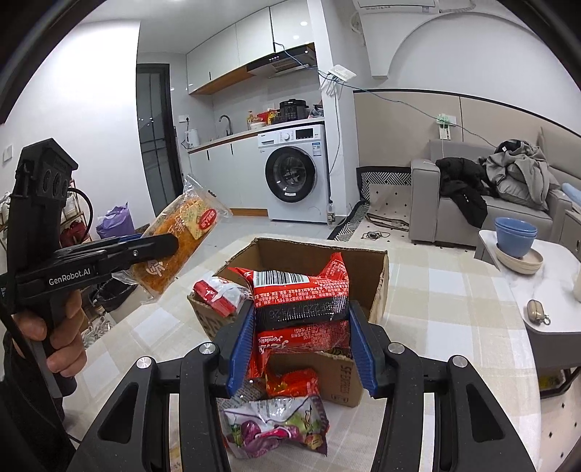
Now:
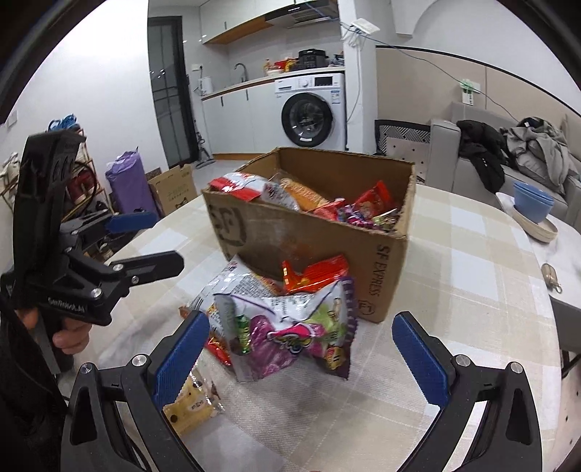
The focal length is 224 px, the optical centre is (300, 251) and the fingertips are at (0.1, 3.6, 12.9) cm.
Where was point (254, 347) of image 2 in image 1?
[246, 444]
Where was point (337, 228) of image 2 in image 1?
[305, 353]
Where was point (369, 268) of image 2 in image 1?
[337, 378]
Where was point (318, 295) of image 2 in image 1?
[293, 403]
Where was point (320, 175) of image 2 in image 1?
[299, 265]
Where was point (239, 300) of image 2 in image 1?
[230, 413]
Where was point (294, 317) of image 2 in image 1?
[276, 419]
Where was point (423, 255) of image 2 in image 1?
[399, 332]
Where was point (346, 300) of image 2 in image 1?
[316, 407]
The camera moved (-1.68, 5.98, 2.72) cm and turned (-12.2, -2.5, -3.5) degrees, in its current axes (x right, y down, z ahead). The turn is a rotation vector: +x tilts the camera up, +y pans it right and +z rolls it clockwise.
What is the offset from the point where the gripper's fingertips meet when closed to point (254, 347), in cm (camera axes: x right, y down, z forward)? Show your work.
In image 1: (246, 444)
Lens distortion: too large to triangulate
Depth by eye ≈ 12.7 cm
Right of the camera ≈ -2.8 cm
Down from the camera ≈ 5.9 cm
From the fingertips = (right, down, depth) - fingertips = (-2.8, 5.9, 12.7) - (0.1, 3.6, 12.9) = (-2.9, 2.3, -0.2) cm
Would the fingertips close on that exact spot? no
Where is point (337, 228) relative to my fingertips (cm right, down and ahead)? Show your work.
In image 1: (305, 353)
Lens distortion: too large to triangulate
Depth by eye ≈ 15.5 cm
Right of the camera = (x - centre x) * depth / focal length = (337 - 300) * 15.5 / 224 = 2.6 cm
Down from the camera = (y - centre y) * depth / focal length = (228 - 251) * 15.5 / 224 = -1.6 cm
From the fingertips = (right, down, depth) - fingertips = (2.6, -1.6, 15.5) - (0.1, 3.6, 12.9) = (2.5, -5.2, 2.6) cm
Would the fingertips close on that exact spot? no
